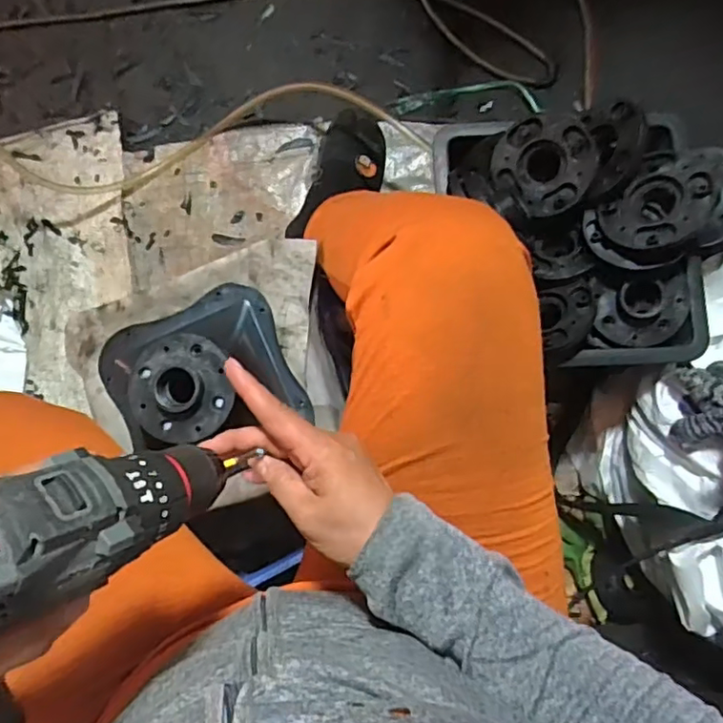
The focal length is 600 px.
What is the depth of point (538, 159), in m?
0.575
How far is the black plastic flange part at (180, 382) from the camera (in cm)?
52.6
